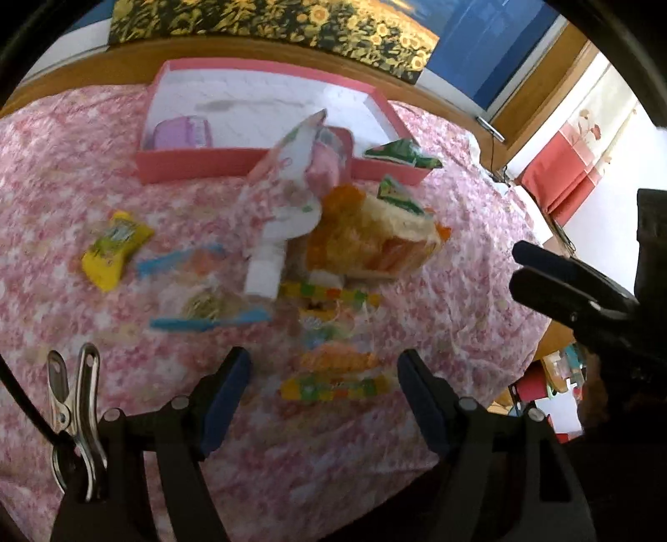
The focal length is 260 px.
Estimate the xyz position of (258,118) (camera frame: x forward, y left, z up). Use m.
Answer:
(0.206, 0.062, 0.163)

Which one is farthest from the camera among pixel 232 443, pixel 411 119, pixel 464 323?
pixel 411 119

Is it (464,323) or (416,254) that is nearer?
(416,254)

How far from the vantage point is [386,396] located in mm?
126

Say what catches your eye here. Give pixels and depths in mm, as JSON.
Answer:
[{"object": "pink-white spout pouch", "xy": [300, 175], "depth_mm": 97}, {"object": "yellow packet", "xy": [115, 249], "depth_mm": 99}, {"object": "orange-yellow bag", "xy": [374, 242], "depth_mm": 115}, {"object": "pink tray", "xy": [200, 167], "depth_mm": 148}, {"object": "green packet", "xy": [399, 152], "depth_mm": 222}, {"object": "purple packet", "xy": [179, 131], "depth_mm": 147}]

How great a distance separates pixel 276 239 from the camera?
0.11 m

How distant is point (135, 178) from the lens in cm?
13.4

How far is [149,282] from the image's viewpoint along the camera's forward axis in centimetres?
11.2

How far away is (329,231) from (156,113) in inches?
8.49

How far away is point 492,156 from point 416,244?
671mm

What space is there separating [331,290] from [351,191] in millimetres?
57

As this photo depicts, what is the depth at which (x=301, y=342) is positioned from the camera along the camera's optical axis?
0.416 ft

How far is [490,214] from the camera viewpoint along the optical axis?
32.6 cm

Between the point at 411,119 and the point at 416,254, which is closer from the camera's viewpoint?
the point at 416,254

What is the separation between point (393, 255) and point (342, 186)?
5.1 cm

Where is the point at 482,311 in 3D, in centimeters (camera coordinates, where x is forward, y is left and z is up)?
(20.0, -14.6, -2.5)

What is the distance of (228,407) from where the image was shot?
0.268 feet

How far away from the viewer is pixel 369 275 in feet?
0.45
